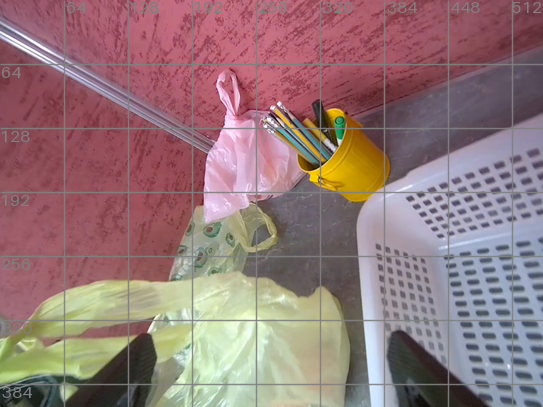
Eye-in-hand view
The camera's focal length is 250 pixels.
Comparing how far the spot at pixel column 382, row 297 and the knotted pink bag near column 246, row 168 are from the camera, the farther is the knotted pink bag near column 246, row 168.
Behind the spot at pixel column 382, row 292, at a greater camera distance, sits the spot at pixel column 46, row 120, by thirty-six centimetres.
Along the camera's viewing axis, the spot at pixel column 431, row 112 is thirty-eight centimetres out.
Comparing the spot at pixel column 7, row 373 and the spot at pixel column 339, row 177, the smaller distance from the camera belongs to the spot at pixel column 7, row 373.
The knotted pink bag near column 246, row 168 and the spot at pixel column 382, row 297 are thirty-three centimetres apart.
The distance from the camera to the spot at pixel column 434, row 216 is twenty-seven centimetres.
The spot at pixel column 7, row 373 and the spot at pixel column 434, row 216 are forty-five centimetres apart.
